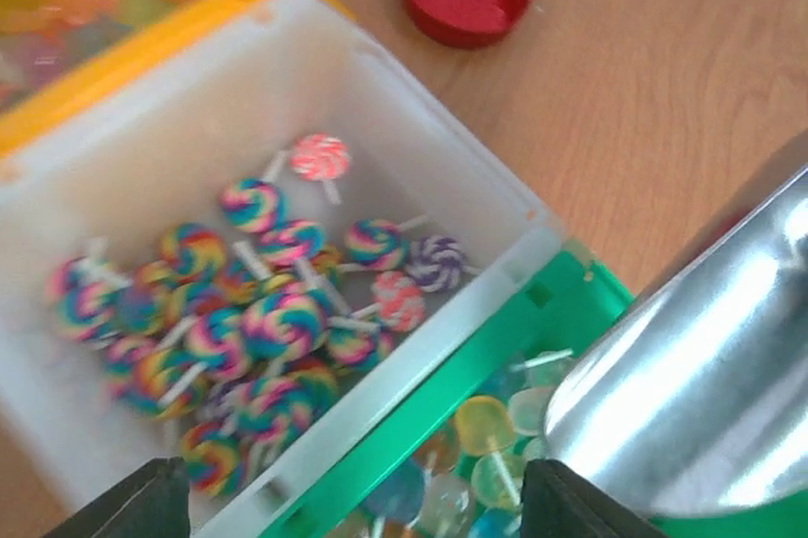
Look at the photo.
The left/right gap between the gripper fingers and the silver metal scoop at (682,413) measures 7.8 centimetres to the right.
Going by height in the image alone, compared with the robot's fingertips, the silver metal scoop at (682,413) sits higher.
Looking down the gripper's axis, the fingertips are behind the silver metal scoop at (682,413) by 3.5 centimetres.
